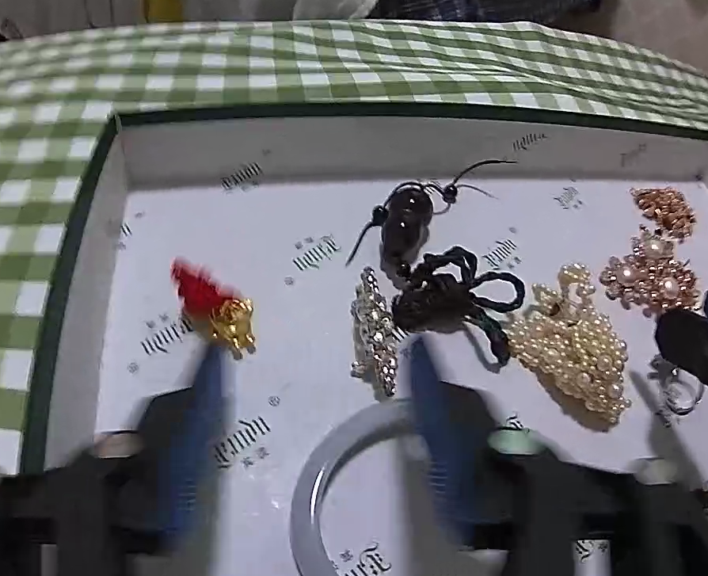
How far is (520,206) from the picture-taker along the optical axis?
0.203 m

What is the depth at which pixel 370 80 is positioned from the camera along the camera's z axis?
9.95 inches

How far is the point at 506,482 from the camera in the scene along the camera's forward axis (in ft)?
0.244

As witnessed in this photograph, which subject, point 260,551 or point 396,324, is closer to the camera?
point 260,551

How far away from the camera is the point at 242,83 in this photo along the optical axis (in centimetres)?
24.1

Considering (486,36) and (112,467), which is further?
(486,36)

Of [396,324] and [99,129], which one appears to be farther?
[99,129]

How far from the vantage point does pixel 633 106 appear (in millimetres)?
273

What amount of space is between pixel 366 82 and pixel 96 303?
186mm

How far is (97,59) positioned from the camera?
0.241m

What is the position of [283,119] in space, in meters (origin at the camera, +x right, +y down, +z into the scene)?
(-0.026, -0.063, 0.173)

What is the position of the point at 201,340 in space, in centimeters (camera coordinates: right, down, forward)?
(-4.7, 1.7, 14.5)

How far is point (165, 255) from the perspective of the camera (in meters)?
0.162

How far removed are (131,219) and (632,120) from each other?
0.238 metres

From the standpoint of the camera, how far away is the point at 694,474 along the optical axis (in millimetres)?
134

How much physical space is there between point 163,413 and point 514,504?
65 mm
